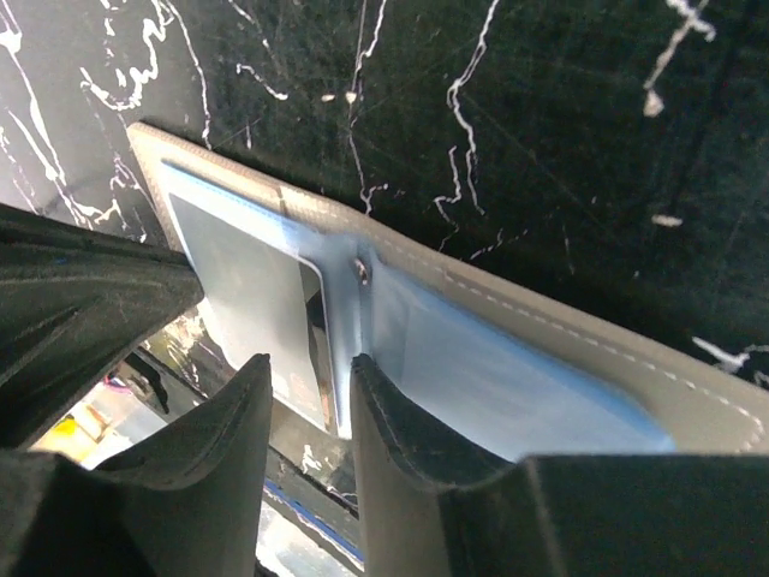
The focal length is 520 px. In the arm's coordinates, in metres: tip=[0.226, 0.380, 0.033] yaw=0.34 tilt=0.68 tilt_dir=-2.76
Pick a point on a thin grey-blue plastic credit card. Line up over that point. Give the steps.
Thin grey-blue plastic credit card: pixel (252, 289)
Spot straight below the gripper: (325, 343)
Offset right in the image ≈ -0.029 m
Offset up in the image ≈ 0.003 m
Image right, in the arm's axes = (cos(yaw), sin(yaw)) = (cos(0.34), sin(0.34)) = (0.943, 0.333)
Image up, in the arm's axes = (-sin(yaw), cos(yaw)) = (-0.333, 0.943)
Move = offset right · image right + offset up · image up = -0.029 · (0.943, 0.333) + 0.003 · (-0.333, 0.943) = (-0.028, -0.007) m
Goal = tip + move = (0.226, 0.380) + (-0.028, -0.007) = (0.198, 0.373) m
Length of the move = √((-0.028)² + (-0.007)²) = 0.029 m
Lined up before the move (within 0.02 m)? 0.029 ≥ 0.02, so no
